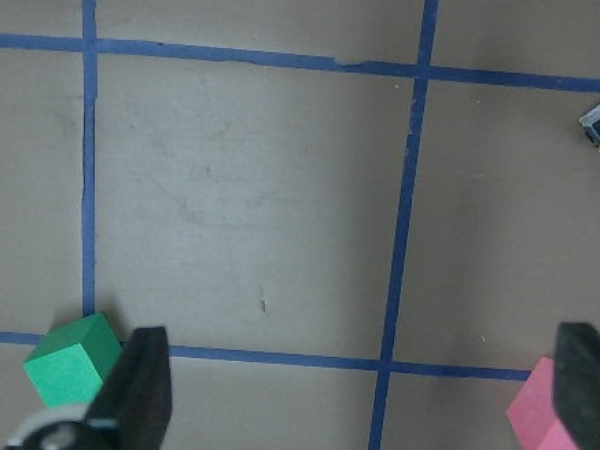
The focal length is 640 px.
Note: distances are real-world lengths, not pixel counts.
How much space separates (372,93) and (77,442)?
0.387 meters

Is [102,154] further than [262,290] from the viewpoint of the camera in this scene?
No

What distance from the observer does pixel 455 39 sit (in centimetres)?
44.5

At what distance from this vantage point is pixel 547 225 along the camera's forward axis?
1.597 ft

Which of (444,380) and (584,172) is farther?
(444,380)

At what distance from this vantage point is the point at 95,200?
48.4 centimetres

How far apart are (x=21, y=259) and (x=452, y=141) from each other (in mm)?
338

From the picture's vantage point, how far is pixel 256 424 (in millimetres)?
540

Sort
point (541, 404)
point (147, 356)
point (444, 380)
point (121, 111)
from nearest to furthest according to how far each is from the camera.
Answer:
1. point (147, 356)
2. point (121, 111)
3. point (541, 404)
4. point (444, 380)

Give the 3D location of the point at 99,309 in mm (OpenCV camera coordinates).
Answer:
(-156, 66, 510)

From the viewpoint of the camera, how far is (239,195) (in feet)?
1.579

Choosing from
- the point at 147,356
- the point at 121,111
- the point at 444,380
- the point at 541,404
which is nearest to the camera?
the point at 147,356

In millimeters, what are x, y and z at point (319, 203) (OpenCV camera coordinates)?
(14, -16, 482)

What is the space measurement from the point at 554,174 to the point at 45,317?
0.405m

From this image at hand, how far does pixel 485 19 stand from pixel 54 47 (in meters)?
0.305

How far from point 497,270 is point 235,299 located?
0.205 m

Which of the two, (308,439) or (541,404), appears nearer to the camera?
(541,404)

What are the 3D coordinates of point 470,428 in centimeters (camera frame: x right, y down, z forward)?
(14.1, 16.9, 54.1)

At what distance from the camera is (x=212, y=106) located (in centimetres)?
46.1

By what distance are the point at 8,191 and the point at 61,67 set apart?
102 mm

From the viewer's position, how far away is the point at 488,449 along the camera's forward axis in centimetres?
54.7

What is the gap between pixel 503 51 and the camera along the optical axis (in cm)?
44.7

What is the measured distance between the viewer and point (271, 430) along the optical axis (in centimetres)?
54.2
